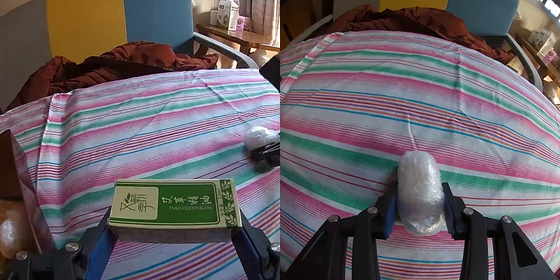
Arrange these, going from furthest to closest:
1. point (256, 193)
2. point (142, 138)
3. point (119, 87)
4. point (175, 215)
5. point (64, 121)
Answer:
1. point (119, 87)
2. point (64, 121)
3. point (142, 138)
4. point (256, 193)
5. point (175, 215)

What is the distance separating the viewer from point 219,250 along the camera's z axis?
0.15 metres

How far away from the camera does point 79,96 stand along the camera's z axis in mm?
399

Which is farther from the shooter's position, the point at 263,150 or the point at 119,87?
the point at 119,87

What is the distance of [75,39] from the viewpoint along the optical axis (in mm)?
790

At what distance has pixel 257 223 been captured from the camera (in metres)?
0.16

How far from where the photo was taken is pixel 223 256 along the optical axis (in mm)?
142

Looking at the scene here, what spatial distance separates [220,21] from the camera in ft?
3.50

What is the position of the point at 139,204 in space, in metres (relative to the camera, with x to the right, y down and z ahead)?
(-0.001, 0.034, 0.096)

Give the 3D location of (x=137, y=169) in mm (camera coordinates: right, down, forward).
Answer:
(-3, 37, 240)

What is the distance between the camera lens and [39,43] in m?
0.75

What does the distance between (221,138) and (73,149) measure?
9.08 inches

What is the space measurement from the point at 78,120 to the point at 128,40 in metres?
0.71

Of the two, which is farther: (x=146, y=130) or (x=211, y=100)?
(x=211, y=100)

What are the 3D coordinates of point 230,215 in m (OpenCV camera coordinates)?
(0.045, 0.038, 0.082)

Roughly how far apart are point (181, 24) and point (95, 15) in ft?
1.51

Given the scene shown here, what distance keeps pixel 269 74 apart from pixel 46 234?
10.86 inches

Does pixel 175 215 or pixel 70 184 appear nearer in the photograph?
pixel 175 215

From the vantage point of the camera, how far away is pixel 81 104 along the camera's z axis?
1.211 ft

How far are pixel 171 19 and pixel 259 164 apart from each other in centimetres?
92.5

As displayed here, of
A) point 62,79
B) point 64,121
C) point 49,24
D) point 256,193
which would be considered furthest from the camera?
point 49,24

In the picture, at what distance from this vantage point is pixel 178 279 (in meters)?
0.13

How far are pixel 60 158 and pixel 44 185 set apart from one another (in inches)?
2.40
